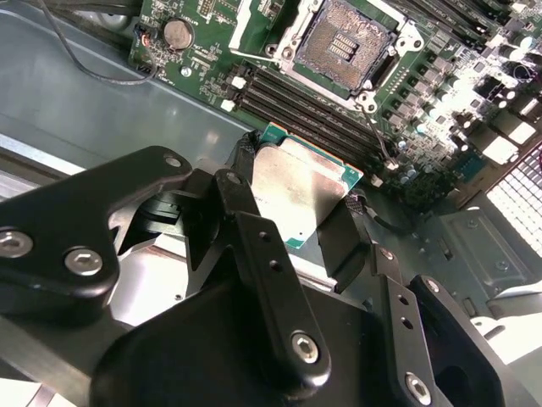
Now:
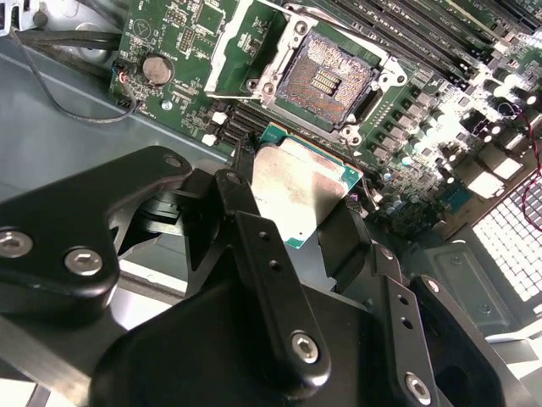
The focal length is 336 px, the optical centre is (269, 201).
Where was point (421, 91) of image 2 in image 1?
[437, 56]
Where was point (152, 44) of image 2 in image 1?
[174, 8]
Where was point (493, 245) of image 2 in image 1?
[508, 208]
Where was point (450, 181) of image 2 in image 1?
[463, 148]
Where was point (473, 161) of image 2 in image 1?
[487, 128]
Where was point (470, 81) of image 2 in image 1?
[487, 44]
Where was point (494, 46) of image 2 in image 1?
[512, 6]
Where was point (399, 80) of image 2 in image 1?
[416, 45]
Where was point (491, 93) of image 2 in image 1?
[506, 58]
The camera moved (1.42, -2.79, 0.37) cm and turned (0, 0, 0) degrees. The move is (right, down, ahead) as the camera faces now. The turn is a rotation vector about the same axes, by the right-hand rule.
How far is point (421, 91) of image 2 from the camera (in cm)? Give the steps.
Same point in image 1: (437, 56)
Lens distortion: small
Corrected for the turn = (437, 56) rotated by (0, 0, 0) degrees = (437, 56)
Shift in y = 56 − 91 = -35 px
Pixels from centre = 56 − 201 = -145 px
Depth = (focal length × move down − pixels from centre × move ahead) ÷ shift = (336 × (-2.79) − (-145) × 0.37) ÷ (-35) = (-937.44 − (-53.65)) ÷ (-35) = -883.79 ÷ (-35) = 25.3 cm
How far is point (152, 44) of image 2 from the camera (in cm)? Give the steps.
Same point in image 1: (174, 8)
Lens distortion: small
Corrected for the turn = (174, 8) rotated by (0, 0, 0) degrees = (174, 8)
Shift in y = 8 − 44 = -36 px
Pixels from centre = 8 − 201 = -193 px
Depth = (focal length × move down − pixels from centre × move ahead) ÷ shift = (336 × (-2.79) − (-193) × 0.37) ÷ (-36) = (-937.44 − (-71.41)) ÷ (-36) = -866.03 ÷ (-36) = 24.1 cm
